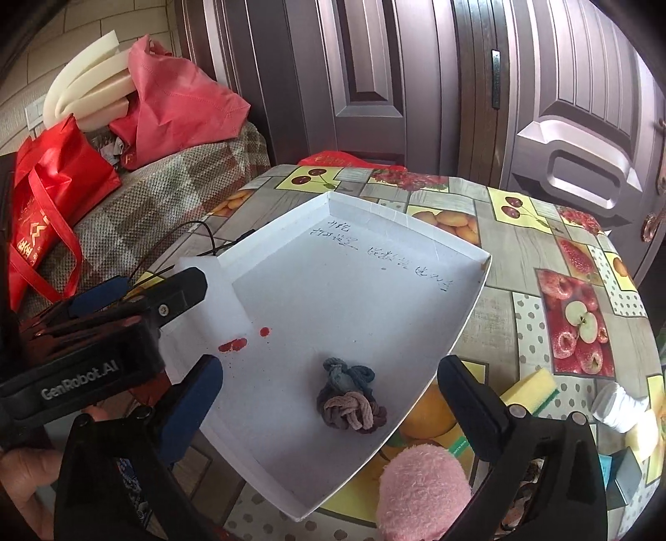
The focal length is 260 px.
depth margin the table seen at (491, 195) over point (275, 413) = 8.5 inches
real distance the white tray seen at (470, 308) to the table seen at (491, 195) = 13.2 inches
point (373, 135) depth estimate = 26.9 inches
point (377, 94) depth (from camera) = 23.1 inches
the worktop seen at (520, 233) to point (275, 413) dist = 16.8 inches
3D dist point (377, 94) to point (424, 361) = 28.3 inches
